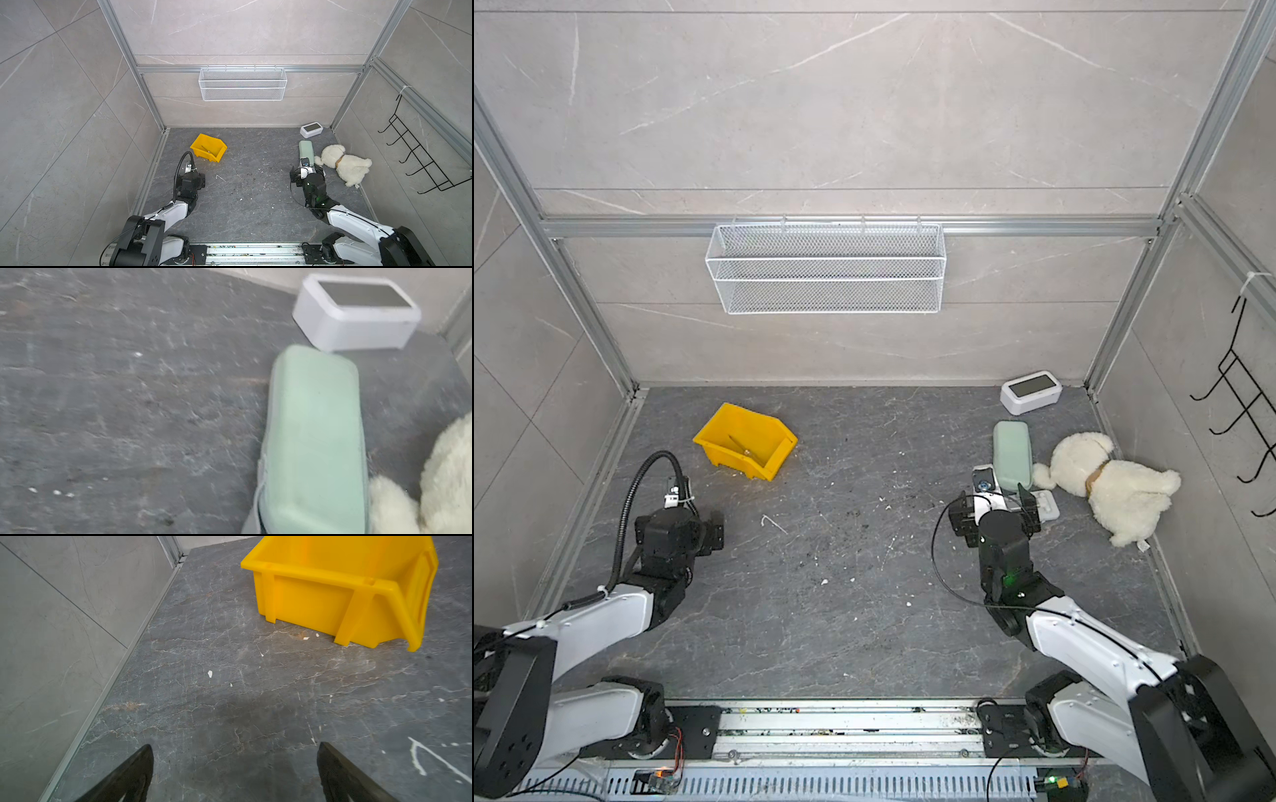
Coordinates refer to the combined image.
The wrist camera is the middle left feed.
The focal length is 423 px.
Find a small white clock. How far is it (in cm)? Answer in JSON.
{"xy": [357, 311], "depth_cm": 42.8}
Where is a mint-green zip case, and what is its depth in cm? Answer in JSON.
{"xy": [315, 457], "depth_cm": 28.9}
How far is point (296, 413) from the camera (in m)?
0.311
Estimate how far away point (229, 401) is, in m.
0.351
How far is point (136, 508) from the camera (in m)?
0.264
